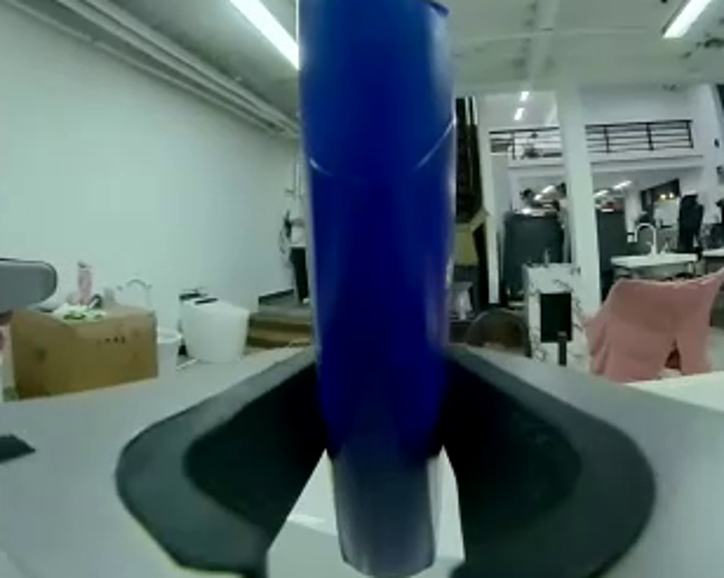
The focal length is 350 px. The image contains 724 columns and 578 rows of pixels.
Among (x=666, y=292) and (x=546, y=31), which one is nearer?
(x=666, y=292)

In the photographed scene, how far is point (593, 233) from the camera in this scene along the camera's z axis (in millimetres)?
3029

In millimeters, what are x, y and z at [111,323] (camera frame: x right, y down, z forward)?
(-1334, 257, 1788)

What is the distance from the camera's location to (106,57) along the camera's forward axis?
6.746 ft

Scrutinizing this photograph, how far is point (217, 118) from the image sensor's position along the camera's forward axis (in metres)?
3.441

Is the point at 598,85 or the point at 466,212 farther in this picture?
the point at 466,212

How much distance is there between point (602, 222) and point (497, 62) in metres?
2.052

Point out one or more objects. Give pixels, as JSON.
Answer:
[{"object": "tall blue plastic bottle", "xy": [379, 278]}]

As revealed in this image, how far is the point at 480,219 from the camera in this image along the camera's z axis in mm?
3460

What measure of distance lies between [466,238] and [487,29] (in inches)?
78.87

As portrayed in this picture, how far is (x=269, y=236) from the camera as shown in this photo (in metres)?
4.666

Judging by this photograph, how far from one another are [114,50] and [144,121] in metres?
0.669

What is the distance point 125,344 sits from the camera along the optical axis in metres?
1.877

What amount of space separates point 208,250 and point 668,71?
531.7 cm

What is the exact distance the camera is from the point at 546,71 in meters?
2.923

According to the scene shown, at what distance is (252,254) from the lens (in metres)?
4.372

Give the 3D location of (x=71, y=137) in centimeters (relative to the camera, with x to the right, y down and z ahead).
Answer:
(-211.3, -90.8, 200.5)
